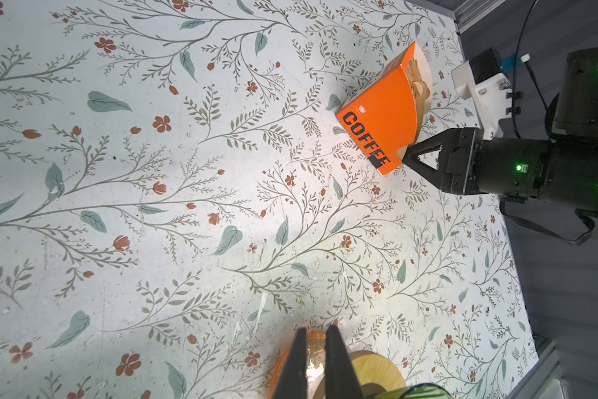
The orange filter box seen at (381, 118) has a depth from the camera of 324 mm.
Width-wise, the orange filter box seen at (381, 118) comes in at 76 mm.
